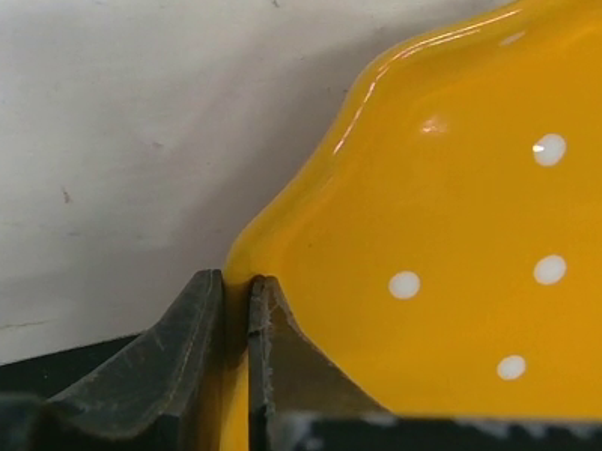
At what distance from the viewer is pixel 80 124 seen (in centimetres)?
15.1

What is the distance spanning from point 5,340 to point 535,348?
139 millimetres

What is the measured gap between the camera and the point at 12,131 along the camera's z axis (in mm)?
145

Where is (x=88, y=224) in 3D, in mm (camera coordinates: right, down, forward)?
(-53, 0, 160)

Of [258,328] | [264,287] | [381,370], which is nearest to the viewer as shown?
[258,328]

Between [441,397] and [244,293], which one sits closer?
[244,293]

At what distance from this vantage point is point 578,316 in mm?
179

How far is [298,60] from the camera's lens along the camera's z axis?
16.8 centimetres

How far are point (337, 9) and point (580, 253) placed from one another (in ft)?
0.289

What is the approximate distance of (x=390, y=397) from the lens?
0.180 m

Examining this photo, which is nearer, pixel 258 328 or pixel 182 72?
pixel 258 328

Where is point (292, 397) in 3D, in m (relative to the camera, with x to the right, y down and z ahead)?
(-0.001, 0.021, 0.079)

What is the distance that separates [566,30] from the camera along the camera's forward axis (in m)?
0.144

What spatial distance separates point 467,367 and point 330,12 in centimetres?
10.1

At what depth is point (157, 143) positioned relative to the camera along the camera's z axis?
0.160 m

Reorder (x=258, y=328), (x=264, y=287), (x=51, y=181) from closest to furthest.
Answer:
(x=258, y=328) < (x=264, y=287) < (x=51, y=181)

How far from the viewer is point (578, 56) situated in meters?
0.148

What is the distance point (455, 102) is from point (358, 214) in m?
0.033

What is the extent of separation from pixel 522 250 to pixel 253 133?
0.244 ft

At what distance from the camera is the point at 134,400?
76 millimetres

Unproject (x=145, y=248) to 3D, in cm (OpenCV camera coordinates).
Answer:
(-4.1, 0.6, 16.8)

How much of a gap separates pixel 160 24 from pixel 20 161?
0.150ft

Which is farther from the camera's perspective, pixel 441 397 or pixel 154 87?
pixel 441 397
